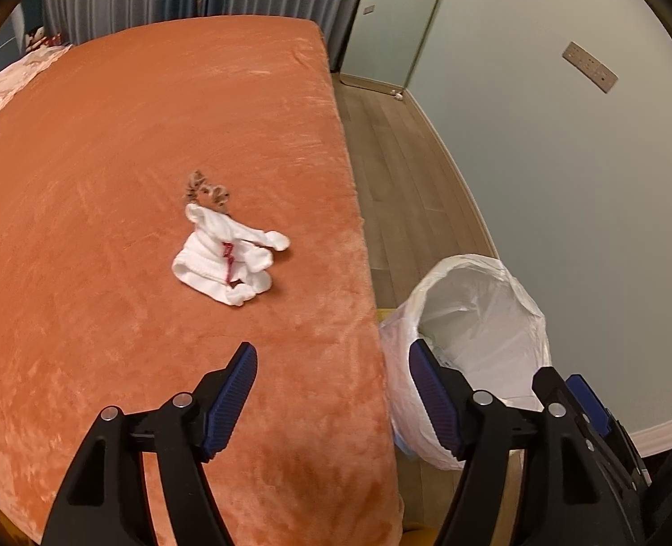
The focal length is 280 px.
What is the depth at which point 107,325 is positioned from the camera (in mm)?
199

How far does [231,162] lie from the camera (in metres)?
0.328

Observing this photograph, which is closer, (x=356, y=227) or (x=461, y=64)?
(x=356, y=227)

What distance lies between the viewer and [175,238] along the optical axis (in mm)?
261

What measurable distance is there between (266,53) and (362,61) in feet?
4.314

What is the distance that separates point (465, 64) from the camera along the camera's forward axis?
1018 millimetres

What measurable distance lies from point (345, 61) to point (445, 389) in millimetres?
2005

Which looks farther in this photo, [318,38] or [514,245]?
[514,245]

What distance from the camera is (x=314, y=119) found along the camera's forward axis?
42.1cm

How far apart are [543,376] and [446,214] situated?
112.9 cm

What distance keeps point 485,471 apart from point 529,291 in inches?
41.43

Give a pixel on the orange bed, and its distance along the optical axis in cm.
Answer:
[106,205], 25.4 cm

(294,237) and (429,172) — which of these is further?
(429,172)

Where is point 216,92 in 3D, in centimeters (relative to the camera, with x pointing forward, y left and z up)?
(40.5, 22.6, 34.3)

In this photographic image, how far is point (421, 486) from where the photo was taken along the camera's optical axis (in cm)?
60.5

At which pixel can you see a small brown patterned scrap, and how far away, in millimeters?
(220, 194), 233 millimeters

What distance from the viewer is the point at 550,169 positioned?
71.4 cm

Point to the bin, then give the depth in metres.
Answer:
[487, 303], 0.358 metres

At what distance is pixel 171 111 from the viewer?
358 mm

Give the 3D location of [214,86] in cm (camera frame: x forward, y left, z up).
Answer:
(41.5, 23.9, 37.0)
